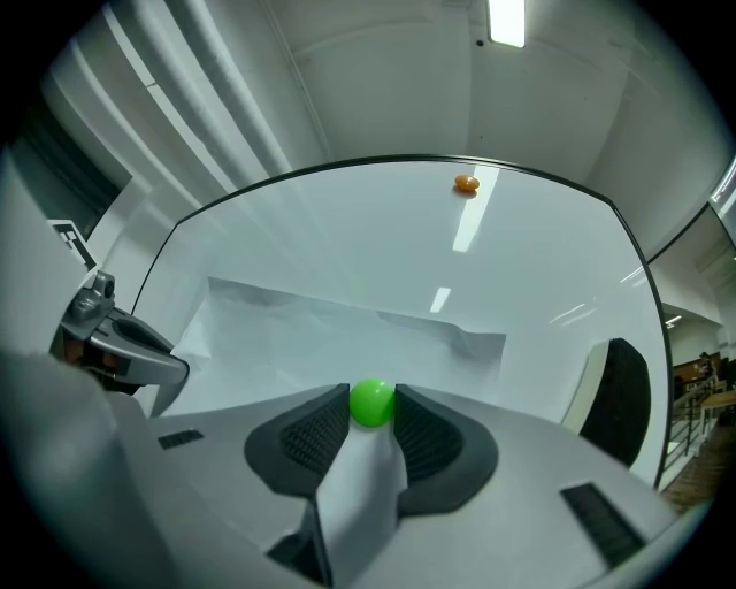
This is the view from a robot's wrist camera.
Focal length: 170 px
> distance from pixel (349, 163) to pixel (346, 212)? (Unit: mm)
Approx. 128 mm
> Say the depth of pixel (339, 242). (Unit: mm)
Approx. 169 mm
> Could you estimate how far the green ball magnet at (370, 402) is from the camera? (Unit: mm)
Approx. 100 mm
